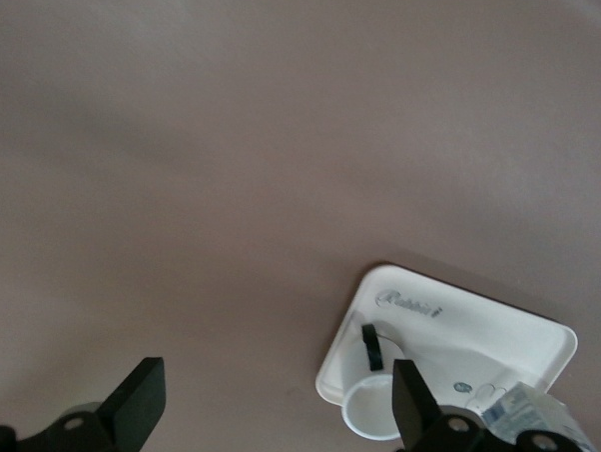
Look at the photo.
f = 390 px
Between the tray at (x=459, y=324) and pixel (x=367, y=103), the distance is 30 cm.
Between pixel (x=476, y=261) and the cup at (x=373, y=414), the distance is 22 cm.
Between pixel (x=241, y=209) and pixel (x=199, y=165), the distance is 7 cm.
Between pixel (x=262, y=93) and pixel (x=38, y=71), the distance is 24 cm.
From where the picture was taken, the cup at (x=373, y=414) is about 45 cm away.
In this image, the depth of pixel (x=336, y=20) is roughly 40 cm.
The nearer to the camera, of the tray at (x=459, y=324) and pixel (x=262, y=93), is pixel (x=262, y=93).
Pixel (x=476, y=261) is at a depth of 48 cm.
